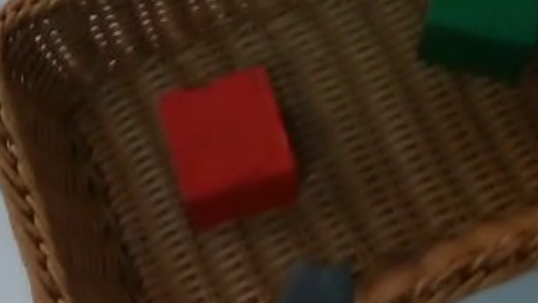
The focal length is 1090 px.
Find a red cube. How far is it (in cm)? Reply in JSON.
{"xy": [232, 160], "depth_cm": 45.3}
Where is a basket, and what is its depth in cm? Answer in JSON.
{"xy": [452, 183], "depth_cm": 50.3}
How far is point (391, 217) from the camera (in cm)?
49.5
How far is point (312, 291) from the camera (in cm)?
10.6
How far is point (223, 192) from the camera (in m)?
0.451
